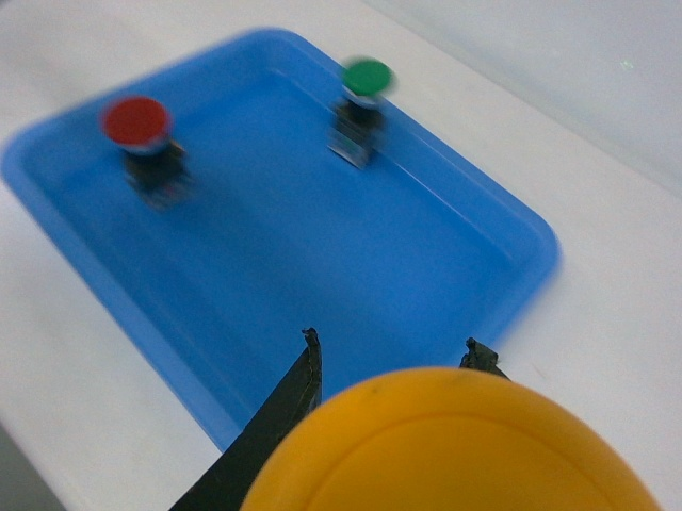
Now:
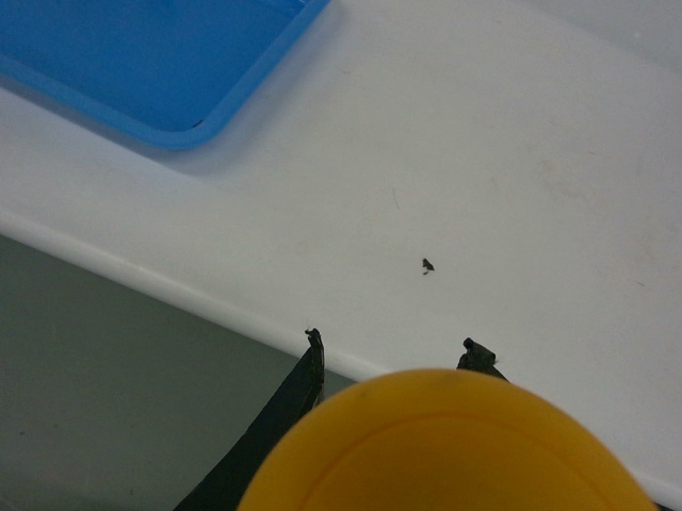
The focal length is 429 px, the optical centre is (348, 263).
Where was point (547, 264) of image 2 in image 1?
out of view
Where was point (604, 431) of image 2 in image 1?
out of view
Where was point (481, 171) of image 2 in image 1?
out of view
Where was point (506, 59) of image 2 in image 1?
out of view
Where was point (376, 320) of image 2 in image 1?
out of view
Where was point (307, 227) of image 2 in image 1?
out of view
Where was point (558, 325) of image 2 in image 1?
out of view
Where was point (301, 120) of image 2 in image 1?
hidden
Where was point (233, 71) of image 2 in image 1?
[400, 353]
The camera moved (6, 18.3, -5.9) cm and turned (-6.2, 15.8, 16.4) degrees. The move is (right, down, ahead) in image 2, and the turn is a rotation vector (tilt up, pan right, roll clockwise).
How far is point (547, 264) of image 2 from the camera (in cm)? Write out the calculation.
In image 1: out of view, so can't triangulate
Depth by eye ≈ 33.4 cm
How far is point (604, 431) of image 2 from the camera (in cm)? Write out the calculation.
In image 1: out of view, so can't triangulate
Depth by eye ≈ 28.1 cm
